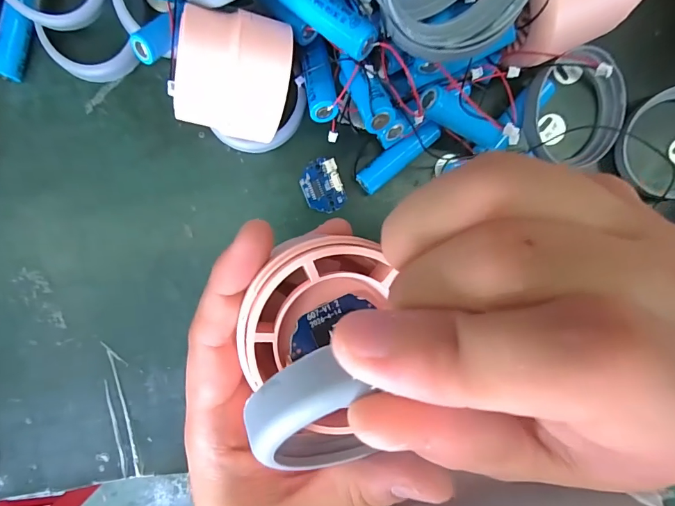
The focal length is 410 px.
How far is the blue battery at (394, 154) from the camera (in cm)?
22.4
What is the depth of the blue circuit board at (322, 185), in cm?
23.2
